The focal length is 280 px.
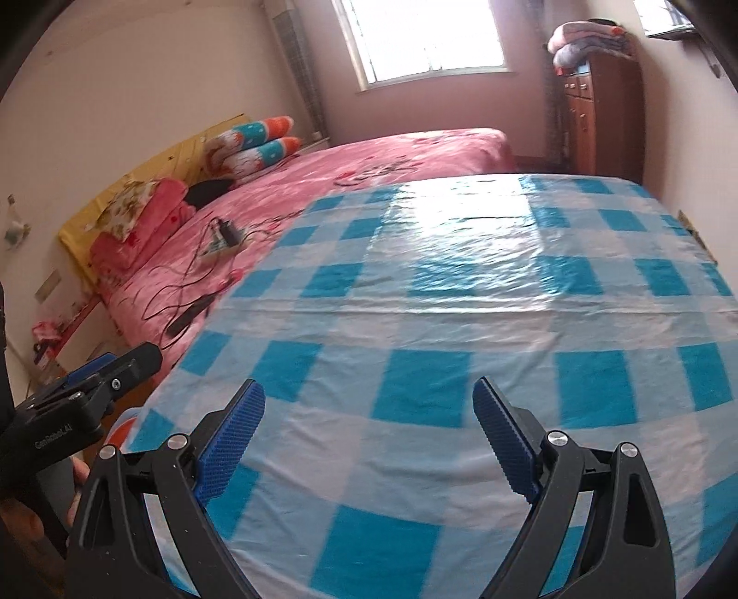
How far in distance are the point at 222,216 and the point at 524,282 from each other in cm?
130.4

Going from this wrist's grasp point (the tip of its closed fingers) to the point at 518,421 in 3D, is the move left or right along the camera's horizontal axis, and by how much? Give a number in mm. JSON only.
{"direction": "right", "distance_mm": 46}

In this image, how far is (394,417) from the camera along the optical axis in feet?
0.524

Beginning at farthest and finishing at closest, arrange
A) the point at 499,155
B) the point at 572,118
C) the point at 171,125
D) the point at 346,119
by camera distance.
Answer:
1. the point at 346,119
2. the point at 171,125
3. the point at 572,118
4. the point at 499,155

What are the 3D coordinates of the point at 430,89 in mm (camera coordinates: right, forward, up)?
(511, 1918, 1885)

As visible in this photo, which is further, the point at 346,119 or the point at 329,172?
the point at 346,119

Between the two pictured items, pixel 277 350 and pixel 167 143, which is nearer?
pixel 277 350

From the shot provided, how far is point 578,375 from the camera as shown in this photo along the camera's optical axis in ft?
0.454

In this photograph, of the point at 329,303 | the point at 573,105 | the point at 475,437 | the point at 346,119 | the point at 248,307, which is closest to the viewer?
the point at 475,437

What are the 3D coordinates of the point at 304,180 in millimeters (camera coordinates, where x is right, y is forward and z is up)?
(-289, 1116, 538)

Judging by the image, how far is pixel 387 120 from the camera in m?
2.286

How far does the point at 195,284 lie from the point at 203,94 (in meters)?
2.233

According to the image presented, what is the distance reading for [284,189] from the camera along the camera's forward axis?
3.568 feet

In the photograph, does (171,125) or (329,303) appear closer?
(329,303)

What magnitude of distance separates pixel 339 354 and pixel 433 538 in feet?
0.473

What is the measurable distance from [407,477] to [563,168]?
2498 mm

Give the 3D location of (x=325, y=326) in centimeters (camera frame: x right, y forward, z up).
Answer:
(-3.9, 23.8, -1.8)

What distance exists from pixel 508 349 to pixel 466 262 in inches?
4.22

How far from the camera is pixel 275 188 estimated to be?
3.861 ft

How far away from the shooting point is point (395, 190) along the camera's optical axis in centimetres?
44.0

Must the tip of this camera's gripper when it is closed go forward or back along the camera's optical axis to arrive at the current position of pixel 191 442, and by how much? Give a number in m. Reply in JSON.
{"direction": "back", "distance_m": 0.062}

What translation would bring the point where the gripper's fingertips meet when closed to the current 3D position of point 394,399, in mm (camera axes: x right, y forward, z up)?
(13, 40, -22)

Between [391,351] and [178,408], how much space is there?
0.664ft

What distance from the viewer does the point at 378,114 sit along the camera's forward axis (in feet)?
7.479

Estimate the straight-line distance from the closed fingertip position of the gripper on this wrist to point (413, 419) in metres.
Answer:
0.046

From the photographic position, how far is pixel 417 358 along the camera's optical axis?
0.188 metres

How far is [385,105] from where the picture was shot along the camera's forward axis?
219.1cm
